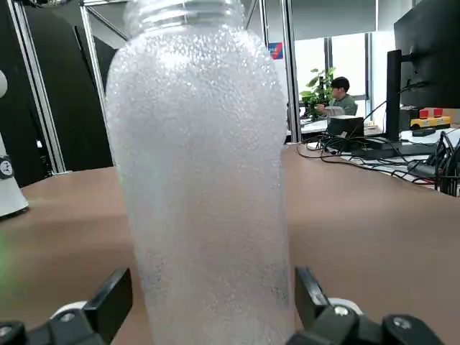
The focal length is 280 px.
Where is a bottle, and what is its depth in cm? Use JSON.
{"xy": [204, 180], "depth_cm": 11.3}
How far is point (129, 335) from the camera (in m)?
0.259
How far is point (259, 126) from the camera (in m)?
0.115
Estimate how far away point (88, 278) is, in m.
0.365
